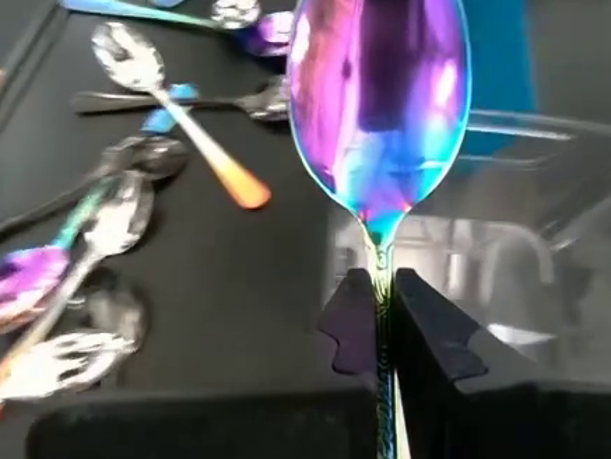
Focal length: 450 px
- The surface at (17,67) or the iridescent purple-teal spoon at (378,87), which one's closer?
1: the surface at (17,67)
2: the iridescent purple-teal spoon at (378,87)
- 2
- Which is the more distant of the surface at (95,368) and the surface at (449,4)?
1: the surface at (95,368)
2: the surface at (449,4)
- 1
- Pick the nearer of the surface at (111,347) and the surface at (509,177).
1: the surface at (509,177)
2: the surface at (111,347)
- 2
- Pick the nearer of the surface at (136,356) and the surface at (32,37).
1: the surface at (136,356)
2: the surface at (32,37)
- 1
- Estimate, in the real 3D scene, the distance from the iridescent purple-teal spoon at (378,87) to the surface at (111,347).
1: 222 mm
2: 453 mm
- 1
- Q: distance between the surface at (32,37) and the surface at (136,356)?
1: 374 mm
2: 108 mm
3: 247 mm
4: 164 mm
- 3
